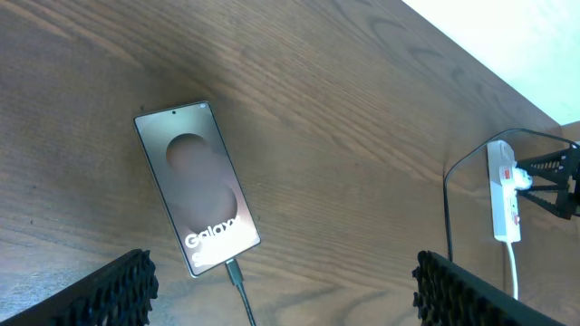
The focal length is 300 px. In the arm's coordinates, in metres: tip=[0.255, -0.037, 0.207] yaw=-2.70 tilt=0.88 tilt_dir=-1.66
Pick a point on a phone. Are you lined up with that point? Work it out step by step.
Phone: pixel (179, 136)
Where the gripper would land, going straight down: (169, 251)
Gap right in the picture ≈ -0.006 m (as if seen from straight overhead; perspective puts the point's pixel right of the landing spot)
Gap up in the picture ≈ 0.110 m
Picture right, in the arm's axes = (cos(yaw), sin(yaw)) = (cos(-2.70), sin(-2.70)) = (-0.904, -0.427)
Picture up, in the arm's axes = (-sin(yaw), cos(yaw)) = (0.427, -0.904)
Move = gap right * picture right + gap up * picture up = -0.006 * (-0.904, -0.427) + 0.110 * (0.427, -0.904) = (0.052, -0.097) m
New position = tip + move = (0.255, -0.037) + (0.052, -0.097) = (0.307, -0.134) m
Length of the move = sqrt(0.052^2 + (-0.097)^2) = 0.110 m
Lined up (within 0.02 m)? 0.110 >= 0.02, so no
